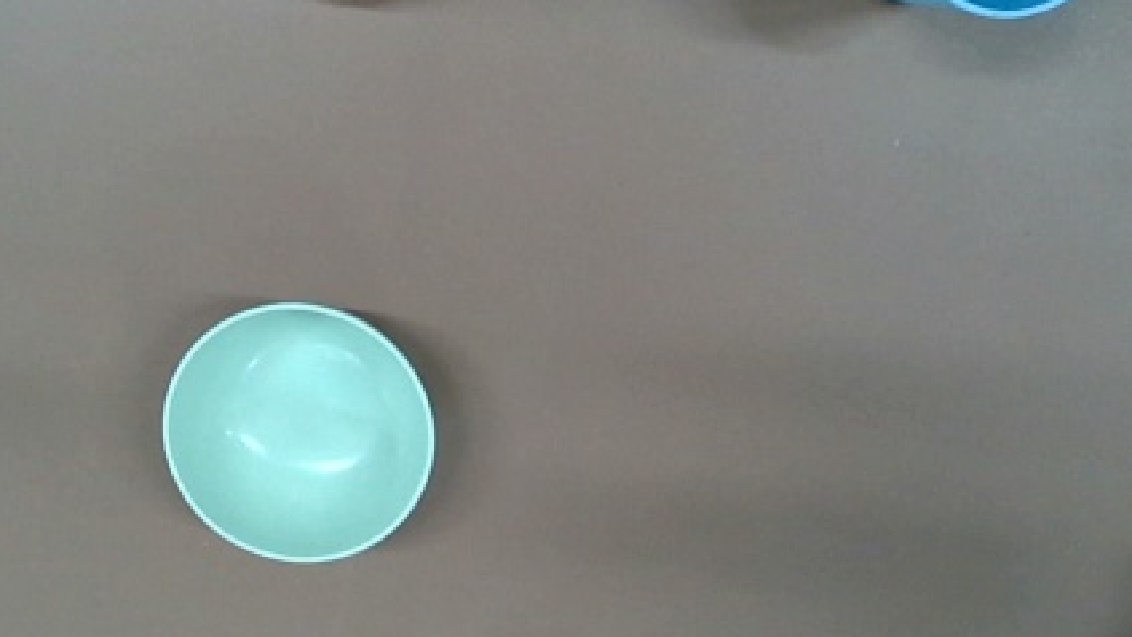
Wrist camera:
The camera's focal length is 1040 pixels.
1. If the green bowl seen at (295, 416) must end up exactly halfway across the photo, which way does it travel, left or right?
right
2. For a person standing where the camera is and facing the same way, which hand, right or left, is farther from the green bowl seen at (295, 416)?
right
